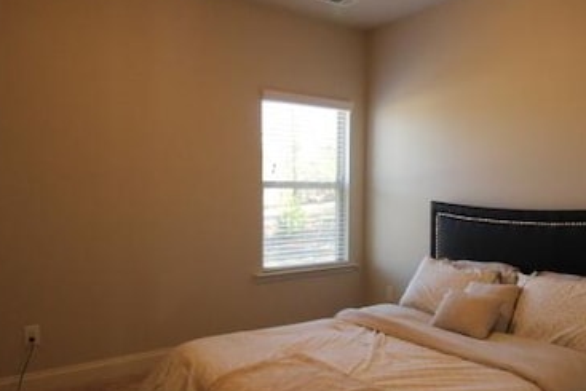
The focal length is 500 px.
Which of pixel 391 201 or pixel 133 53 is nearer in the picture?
pixel 133 53

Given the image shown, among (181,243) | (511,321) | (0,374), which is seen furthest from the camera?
(181,243)

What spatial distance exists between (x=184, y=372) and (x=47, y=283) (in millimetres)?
1438

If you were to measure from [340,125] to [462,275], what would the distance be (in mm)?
1964

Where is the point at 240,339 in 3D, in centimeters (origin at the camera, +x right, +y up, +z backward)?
(-27, -74, -257)

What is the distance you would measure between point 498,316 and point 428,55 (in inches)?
88.3

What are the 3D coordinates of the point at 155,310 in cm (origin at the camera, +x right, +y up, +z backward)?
(-97, -82, -362)

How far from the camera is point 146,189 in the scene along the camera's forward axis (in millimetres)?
3575

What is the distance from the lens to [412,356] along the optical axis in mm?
2283

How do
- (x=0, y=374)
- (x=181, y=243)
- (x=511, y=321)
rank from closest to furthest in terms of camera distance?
1. (x=511, y=321)
2. (x=0, y=374)
3. (x=181, y=243)

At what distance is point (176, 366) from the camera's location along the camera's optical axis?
2428 mm

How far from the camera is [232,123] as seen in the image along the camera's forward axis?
3891 mm

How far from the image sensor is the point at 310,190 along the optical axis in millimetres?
4328

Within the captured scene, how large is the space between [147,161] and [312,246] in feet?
5.09

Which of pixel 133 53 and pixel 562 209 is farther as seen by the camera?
pixel 133 53

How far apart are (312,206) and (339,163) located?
484mm

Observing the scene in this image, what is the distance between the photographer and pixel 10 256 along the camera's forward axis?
10.5 feet

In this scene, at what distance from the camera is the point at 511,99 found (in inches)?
132

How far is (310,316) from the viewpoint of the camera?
4.26 metres

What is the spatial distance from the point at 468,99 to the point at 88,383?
3295 mm

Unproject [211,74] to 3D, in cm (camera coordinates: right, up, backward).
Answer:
(-59, 89, -381)

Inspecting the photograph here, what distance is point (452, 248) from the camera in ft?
11.7

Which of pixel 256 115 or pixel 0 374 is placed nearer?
pixel 0 374
